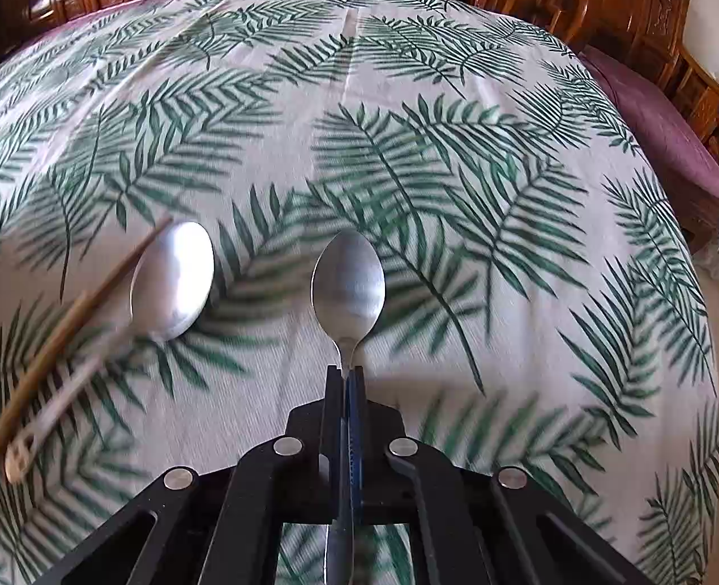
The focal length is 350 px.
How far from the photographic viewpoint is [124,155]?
17.7cm

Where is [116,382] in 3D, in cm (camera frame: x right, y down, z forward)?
(-10.3, 3.9, 11.9)

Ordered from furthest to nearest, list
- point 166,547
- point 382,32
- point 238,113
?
point 382,32
point 238,113
point 166,547

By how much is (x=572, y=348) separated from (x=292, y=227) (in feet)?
0.485

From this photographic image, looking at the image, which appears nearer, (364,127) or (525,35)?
(364,127)

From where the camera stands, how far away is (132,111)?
199 mm

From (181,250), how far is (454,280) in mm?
121

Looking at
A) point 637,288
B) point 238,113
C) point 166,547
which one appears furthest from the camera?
point 238,113

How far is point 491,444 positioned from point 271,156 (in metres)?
0.180

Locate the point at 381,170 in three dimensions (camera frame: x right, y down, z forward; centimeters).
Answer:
(1.2, -6.6, 18.2)

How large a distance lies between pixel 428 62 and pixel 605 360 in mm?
265

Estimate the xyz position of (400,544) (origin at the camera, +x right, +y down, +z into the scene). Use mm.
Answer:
(16, 93, 105)

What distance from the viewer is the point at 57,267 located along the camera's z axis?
0.139 m

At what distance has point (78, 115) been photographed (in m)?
0.201

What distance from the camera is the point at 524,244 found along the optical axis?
17.0cm

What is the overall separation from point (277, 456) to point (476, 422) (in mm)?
86

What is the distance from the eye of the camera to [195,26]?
0.274 metres

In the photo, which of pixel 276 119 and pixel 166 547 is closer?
pixel 166 547

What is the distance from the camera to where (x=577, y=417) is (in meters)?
0.131

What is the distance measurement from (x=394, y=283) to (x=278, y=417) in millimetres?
74

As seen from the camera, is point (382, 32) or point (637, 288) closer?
point (637, 288)

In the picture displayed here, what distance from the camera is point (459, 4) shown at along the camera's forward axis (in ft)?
1.160

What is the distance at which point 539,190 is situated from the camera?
0.191 m
